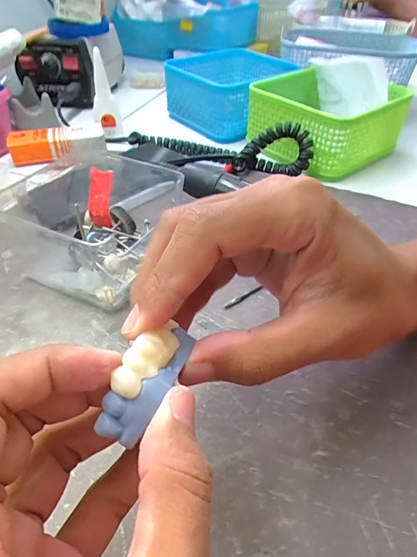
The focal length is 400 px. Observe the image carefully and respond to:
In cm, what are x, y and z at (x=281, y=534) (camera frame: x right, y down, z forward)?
(3.1, 10.8, 16.7)

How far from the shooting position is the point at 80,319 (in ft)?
0.840

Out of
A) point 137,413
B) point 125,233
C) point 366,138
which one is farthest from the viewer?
point 366,138

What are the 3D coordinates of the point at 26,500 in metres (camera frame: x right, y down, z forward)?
(-0.057, 0.069, 0.123)

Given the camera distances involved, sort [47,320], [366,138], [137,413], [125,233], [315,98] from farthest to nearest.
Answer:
1. [315,98]
2. [366,138]
3. [125,233]
4. [47,320]
5. [137,413]

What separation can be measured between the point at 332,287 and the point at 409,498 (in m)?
0.108

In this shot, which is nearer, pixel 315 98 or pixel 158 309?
pixel 158 309

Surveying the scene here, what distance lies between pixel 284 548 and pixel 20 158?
0.408m

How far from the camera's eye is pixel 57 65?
49.9 centimetres

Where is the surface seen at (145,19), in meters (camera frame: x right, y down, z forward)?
(-0.112, -0.456, 0.699)

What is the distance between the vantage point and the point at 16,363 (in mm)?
108

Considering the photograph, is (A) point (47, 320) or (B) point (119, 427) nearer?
(B) point (119, 427)

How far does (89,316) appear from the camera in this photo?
258 mm

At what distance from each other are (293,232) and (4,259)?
241 millimetres

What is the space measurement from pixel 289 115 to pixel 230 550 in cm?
36.2

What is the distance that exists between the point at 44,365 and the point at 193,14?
666mm

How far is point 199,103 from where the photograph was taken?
45.8 centimetres

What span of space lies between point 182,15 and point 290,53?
250 millimetres

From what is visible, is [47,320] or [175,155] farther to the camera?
[175,155]

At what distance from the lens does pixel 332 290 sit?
0.496 ft

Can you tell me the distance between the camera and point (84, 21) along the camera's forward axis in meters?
0.501

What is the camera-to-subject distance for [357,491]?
0.180 metres

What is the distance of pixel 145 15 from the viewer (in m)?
0.694
